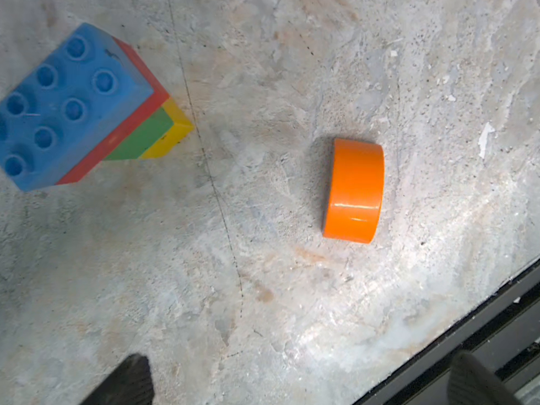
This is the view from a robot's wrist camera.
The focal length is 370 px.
The left/right displacement of the orange round-topped brick relative to the tool tip is 0.037m right.
